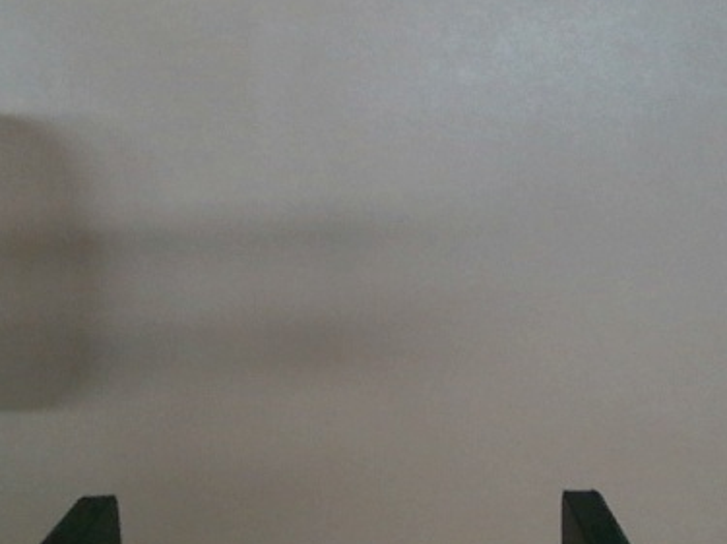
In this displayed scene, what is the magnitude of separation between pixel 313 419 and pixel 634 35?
413mm

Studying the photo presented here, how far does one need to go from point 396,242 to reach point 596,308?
0.174 m

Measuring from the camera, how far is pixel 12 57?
615 millimetres

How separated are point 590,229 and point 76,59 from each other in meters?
0.441

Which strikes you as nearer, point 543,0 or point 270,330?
point 543,0

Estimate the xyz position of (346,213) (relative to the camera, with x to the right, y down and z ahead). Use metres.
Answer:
(-0.014, -0.048, 0.618)

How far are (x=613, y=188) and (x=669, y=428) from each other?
212 millimetres

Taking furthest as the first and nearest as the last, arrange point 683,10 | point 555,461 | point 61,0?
point 555,461
point 61,0
point 683,10

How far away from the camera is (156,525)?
690 millimetres

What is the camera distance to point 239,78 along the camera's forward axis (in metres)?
0.603

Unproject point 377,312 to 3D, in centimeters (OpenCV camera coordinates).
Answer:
(1.2, 3.4, 63.3)

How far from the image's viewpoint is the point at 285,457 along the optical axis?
2.187ft

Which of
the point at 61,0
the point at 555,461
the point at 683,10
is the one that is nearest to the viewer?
the point at 683,10

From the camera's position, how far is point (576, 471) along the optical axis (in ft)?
2.123

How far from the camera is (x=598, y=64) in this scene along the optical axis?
0.576m

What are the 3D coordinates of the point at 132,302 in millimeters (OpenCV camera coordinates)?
(-196, 26, 650)

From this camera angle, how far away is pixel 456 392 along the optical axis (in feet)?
2.104

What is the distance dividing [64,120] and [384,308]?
0.307 m

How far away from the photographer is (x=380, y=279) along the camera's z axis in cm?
62.7

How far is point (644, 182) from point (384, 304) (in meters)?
0.234

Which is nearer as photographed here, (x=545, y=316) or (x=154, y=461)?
(x=545, y=316)

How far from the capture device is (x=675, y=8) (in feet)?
1.845

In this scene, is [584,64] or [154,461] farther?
[154,461]
